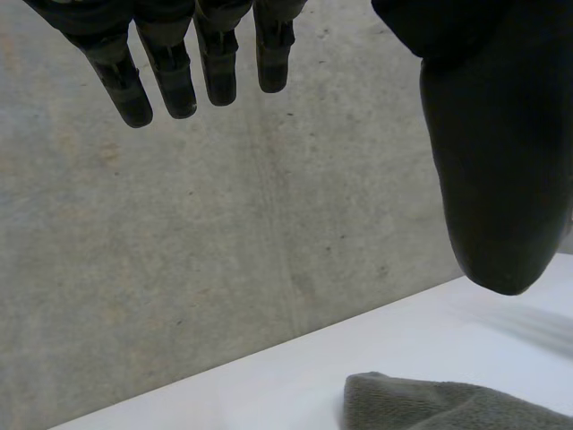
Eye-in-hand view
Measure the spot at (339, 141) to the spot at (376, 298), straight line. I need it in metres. ~0.339 m
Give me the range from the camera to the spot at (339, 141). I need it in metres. ~0.706 m
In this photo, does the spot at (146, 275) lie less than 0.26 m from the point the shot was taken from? no
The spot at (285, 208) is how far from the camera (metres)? ~0.675 m
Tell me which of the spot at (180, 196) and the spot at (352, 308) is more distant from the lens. the spot at (352, 308)
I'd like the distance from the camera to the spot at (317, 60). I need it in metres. ~0.683 m
